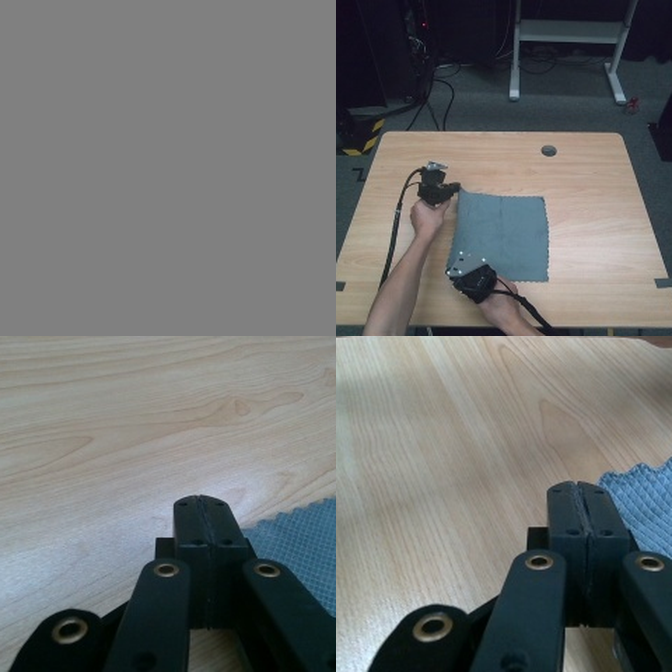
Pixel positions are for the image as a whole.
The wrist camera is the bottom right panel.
> Guess how far pixel (468, 542) is from the lens.
14.6 centimetres
> In this picture, how far from the camera is pixel (376, 466)?
17.0 centimetres
> Compute the depth of pixel (434, 518) in camera coordinates.
15.3 centimetres
> Please give distance of pixel (434, 518) from pixel (376, 466).
4.3 centimetres
> whether pixel (575, 610) is farther from the viewer than pixel (594, 468)
no
> How far is pixel (569, 477) located from pixel (575, 610)?
9.3 centimetres
